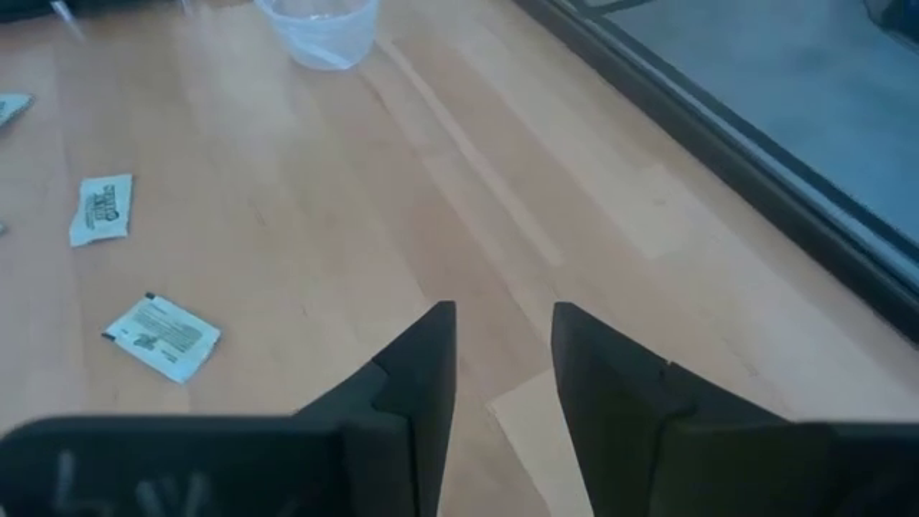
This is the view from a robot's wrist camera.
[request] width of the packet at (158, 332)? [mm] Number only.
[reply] 35
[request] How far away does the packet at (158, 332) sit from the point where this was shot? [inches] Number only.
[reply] 10.6
